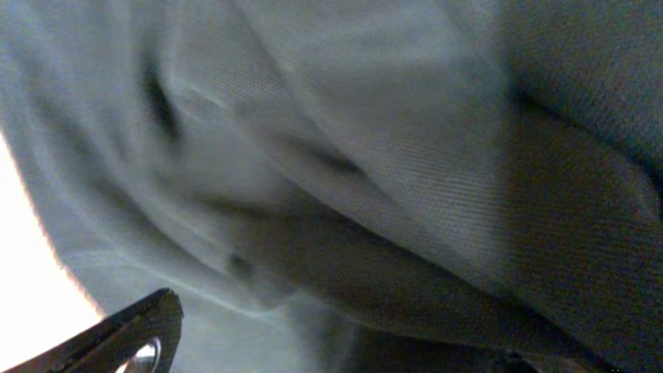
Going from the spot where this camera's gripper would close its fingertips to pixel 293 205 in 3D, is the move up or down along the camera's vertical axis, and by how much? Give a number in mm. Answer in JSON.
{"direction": "up", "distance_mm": 27}

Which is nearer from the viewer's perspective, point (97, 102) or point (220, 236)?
point (220, 236)

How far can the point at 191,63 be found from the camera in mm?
119

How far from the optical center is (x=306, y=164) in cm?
11.1

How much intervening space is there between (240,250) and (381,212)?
0.187 ft

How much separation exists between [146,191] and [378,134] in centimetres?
10.9

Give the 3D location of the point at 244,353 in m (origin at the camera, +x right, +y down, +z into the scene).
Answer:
(-0.038, 0.076, 0.150)

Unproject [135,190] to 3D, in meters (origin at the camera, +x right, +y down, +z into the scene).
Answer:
(-0.088, 0.002, 0.152)

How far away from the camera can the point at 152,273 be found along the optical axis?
6.12 inches

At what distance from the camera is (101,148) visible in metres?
0.158

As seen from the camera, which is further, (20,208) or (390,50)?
(20,208)

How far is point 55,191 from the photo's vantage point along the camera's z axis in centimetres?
17.5

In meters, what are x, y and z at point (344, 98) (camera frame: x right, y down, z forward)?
(0.005, -0.026, 0.101)

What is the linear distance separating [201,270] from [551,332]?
0.126 m

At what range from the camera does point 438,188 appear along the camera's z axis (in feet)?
0.271

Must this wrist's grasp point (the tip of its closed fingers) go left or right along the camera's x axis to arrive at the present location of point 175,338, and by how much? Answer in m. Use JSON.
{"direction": "left", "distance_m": 0.042}

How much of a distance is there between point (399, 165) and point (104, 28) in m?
0.135

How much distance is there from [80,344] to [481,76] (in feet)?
0.351

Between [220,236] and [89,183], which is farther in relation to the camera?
[89,183]

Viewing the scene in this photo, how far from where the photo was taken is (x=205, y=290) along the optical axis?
0.470ft

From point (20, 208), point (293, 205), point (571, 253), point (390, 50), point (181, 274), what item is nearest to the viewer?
point (571, 253)

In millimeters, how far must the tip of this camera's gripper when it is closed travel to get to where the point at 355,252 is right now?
20

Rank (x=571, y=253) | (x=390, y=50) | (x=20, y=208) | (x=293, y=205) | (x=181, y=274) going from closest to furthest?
(x=571, y=253) → (x=390, y=50) → (x=293, y=205) → (x=181, y=274) → (x=20, y=208)

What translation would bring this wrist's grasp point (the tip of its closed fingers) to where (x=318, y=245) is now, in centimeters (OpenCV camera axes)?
(-0.3, -1.5, 1.8)

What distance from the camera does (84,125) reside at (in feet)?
0.521

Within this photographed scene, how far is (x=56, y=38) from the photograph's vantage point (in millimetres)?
150

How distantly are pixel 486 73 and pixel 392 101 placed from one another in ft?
0.082
